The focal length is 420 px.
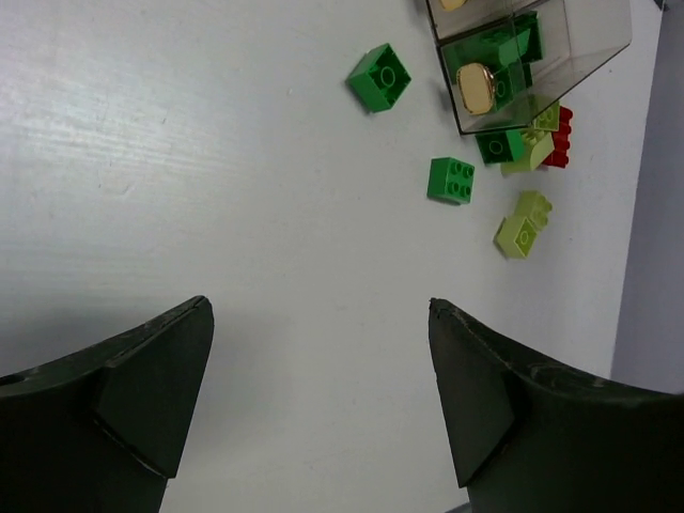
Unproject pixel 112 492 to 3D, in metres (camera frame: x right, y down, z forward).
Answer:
(-0.045, 0.047, 0.084)

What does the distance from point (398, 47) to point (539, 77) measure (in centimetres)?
21.1

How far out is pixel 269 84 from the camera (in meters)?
0.262

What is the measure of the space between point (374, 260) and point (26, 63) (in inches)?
9.44

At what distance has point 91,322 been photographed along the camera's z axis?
0.218m

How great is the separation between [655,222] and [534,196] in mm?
374

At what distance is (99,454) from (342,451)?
281 mm

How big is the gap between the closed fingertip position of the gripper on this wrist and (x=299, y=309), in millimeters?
146

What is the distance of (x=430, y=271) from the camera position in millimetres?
370

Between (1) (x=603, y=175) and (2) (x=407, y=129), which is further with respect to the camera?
(1) (x=603, y=175)

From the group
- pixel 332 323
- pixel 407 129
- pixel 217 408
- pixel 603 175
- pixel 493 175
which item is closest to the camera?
pixel 217 408

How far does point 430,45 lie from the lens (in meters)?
0.340

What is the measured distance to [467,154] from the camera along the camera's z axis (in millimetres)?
384

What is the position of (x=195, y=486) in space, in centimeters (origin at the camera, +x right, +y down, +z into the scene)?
(-8.7, 14.2, 26.1)

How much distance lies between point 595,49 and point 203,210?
1.517ft

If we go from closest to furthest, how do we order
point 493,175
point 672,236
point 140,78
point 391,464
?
point 140,78, point 391,464, point 493,175, point 672,236

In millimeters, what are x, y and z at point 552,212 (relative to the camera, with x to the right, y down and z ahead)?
(253, -56, 484)

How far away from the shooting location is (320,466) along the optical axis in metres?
0.319

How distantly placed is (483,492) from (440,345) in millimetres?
45

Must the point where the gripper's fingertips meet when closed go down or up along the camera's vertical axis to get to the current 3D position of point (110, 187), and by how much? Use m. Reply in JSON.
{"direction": "up", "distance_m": 0.055}

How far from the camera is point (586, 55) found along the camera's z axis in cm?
45.6

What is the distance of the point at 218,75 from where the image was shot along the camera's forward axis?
243 mm

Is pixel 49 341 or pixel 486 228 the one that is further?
pixel 486 228

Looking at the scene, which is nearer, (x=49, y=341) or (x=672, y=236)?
(x=49, y=341)

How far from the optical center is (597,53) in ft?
1.439

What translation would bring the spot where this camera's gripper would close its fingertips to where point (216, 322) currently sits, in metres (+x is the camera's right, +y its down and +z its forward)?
(-0.067, 0.021, 0.109)

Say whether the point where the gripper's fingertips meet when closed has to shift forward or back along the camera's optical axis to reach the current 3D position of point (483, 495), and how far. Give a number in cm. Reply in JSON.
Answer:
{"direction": "back", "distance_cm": 5.6}
